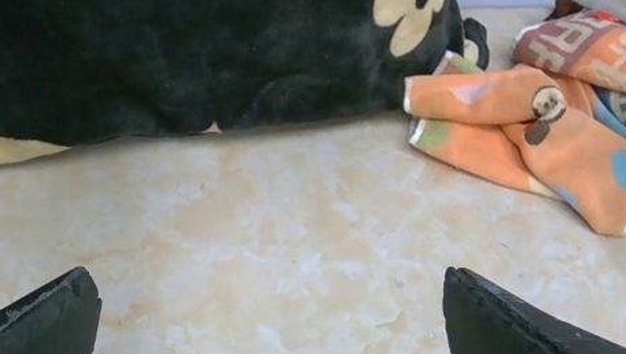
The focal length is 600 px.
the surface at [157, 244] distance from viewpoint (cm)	44.6
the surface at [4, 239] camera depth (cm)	42.5
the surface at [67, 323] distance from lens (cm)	12.1
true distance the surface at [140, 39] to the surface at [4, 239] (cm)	18.0
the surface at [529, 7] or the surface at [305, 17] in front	surface at [305, 17]
